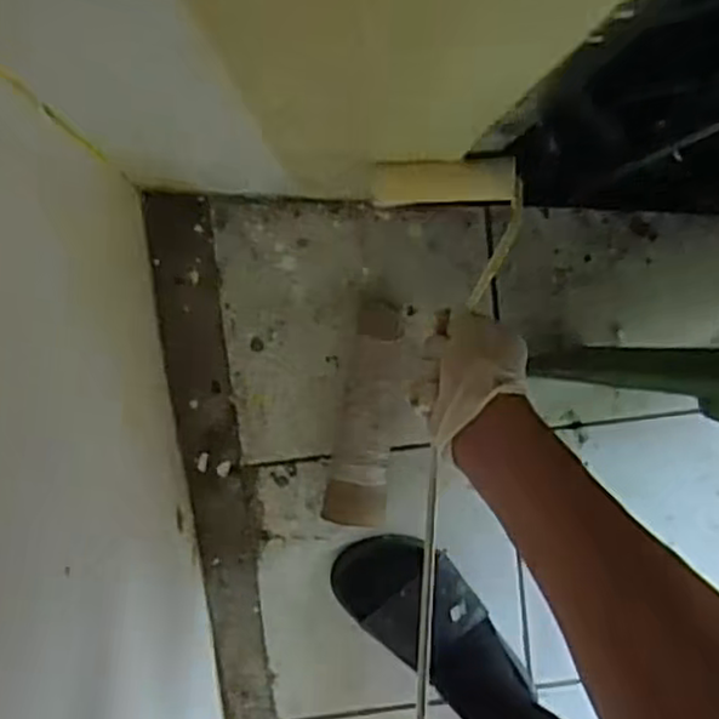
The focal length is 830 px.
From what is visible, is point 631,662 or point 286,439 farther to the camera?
point 286,439

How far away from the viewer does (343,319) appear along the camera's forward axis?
2.984ft

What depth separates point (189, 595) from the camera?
0.753 meters

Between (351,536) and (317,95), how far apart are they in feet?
1.546

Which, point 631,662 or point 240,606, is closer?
point 631,662

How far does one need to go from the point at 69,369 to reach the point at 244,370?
362 mm

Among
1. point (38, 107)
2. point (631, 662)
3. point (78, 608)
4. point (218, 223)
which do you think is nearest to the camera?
point (631, 662)

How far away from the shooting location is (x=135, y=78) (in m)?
0.594

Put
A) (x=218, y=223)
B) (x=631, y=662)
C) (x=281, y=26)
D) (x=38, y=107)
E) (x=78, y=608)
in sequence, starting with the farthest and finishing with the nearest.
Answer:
1. (x=218, y=223)
2. (x=281, y=26)
3. (x=38, y=107)
4. (x=78, y=608)
5. (x=631, y=662)

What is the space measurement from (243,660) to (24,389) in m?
0.518

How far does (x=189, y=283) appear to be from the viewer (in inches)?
35.02

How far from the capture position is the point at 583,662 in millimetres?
378

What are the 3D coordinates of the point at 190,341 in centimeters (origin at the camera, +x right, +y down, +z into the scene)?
(-18.2, -1.9, 89.5)

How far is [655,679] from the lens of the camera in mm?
349

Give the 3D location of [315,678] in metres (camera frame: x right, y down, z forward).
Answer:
(-0.050, 0.362, 0.915)

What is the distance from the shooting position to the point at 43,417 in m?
0.529

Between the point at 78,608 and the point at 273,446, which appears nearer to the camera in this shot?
the point at 78,608

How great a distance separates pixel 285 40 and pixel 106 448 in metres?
0.323

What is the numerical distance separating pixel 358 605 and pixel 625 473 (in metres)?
0.340

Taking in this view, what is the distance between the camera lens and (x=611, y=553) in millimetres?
398

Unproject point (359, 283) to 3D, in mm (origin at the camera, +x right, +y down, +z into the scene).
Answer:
(0, -82, 907)

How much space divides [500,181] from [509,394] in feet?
0.806

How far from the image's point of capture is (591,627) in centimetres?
38.4
